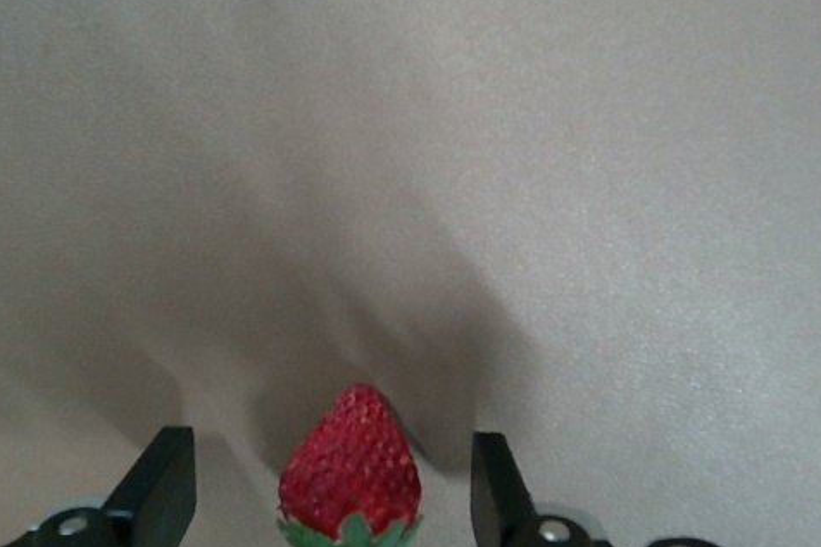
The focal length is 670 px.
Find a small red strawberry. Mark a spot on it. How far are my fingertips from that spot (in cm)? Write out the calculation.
Where the fingertips would meet: at (332, 484), depth ≈ 16.4 cm
Small red strawberry: at (352, 492), depth ≈ 13.2 cm
Ahead = object depth - fingertip depth = 13.2 - 16.4 = -3.2 cm
Right of the fingertips ≈ 0.6 cm
Down from the fingertips ≈ -1.1 cm
Distance = sqrt(ahead^2 + right^2 + down^2) = sqrt((-3.2)^2 + 0.6^2 + (-1.1)^2) = 3.4 cm
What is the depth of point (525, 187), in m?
0.144
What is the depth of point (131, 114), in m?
0.145
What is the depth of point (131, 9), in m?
0.141
